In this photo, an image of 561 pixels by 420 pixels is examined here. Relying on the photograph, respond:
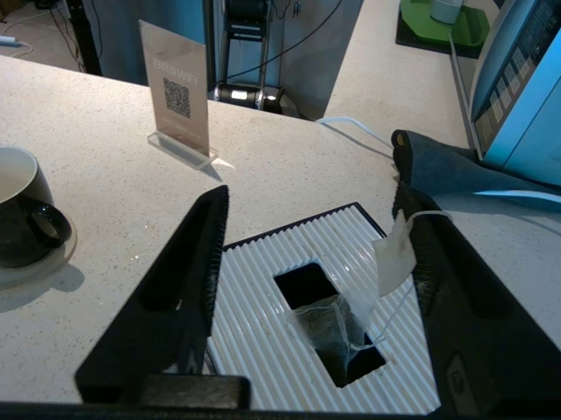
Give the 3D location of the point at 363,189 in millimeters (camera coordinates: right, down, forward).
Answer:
(110, -27, 500)

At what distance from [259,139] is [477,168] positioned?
297mm

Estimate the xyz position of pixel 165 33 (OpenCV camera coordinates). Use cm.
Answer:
(-12.9, -19.8, 42.6)

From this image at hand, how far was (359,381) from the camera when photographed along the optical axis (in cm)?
18.0

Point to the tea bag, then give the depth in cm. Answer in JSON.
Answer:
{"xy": [332, 332], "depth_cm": 19.2}

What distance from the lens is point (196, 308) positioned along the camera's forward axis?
79mm

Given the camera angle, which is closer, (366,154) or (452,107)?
(366,154)

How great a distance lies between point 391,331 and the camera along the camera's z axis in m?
0.199

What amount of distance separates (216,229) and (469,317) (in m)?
0.061

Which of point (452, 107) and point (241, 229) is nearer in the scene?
point (241, 229)

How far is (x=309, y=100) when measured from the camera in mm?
1555

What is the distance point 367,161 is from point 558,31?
252 mm

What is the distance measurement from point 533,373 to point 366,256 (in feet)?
0.560

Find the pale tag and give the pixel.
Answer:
[395,256]

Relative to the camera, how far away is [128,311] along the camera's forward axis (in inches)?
2.90

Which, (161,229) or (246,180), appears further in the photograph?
(246,180)

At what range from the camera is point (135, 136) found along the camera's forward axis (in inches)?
21.21

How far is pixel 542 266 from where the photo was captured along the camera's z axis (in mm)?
437

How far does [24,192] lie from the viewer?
32.6 centimetres
